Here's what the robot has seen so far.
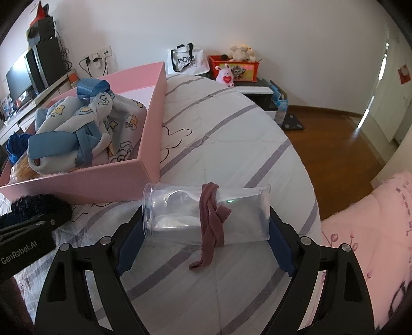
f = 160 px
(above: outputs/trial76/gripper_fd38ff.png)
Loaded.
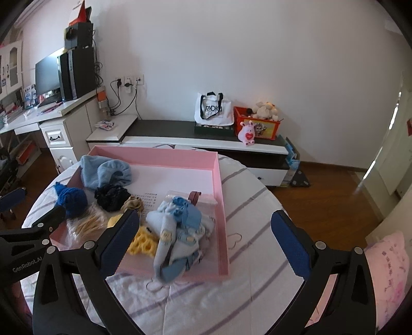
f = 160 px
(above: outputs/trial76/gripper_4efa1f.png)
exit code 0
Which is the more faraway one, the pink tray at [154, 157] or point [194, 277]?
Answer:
the pink tray at [154, 157]
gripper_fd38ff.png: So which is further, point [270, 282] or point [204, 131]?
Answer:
point [204, 131]
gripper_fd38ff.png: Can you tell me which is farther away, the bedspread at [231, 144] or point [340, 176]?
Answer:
point [340, 176]
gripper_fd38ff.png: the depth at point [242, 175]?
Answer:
about 13.7 cm
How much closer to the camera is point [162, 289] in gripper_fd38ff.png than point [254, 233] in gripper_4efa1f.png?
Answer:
16.4 cm
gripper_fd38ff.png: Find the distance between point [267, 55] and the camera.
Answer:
about 105.6 cm
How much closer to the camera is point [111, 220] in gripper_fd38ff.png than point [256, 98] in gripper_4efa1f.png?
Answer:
108.9 cm
